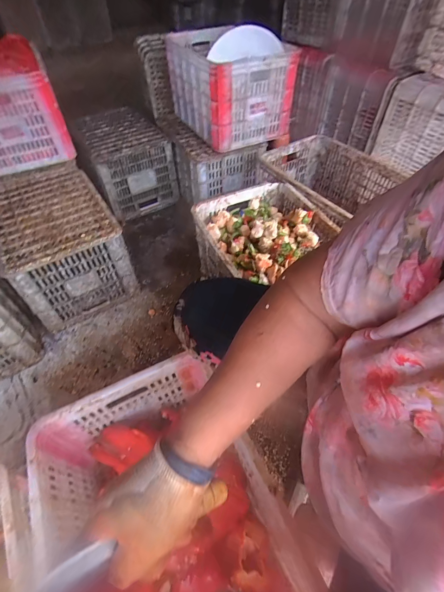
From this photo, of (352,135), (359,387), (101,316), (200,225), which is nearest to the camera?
(359,387)

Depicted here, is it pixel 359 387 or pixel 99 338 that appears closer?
pixel 359 387

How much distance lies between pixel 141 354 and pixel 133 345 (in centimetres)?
4.5

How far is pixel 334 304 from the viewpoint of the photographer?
0.892 ft

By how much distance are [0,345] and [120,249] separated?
0.43 meters

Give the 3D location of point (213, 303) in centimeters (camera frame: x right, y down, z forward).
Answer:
(-1.4, 1.3, 53.0)

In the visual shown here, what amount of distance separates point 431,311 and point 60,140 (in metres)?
1.35

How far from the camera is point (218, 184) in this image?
1285 millimetres

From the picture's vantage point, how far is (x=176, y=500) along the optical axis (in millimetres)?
238

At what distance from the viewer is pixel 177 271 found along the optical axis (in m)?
1.21

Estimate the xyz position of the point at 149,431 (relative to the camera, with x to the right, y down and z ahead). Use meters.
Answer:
(-0.176, 0.326, 0.725)

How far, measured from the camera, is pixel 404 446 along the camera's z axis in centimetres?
20.4

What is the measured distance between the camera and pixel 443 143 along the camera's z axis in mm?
1034

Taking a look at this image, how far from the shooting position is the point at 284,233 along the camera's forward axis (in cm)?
89.1

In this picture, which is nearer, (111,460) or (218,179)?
(111,460)

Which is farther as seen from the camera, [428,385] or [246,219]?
[246,219]

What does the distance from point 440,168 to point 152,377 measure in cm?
58.5

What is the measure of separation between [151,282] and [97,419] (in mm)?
605

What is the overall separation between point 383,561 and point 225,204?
94.0 cm

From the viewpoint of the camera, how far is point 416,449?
0.645 ft

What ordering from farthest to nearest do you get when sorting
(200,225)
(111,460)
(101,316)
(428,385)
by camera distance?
(101,316), (200,225), (111,460), (428,385)

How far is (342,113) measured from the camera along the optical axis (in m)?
1.27

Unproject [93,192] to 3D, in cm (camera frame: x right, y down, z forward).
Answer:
(-44.4, -35.9, 104.2)
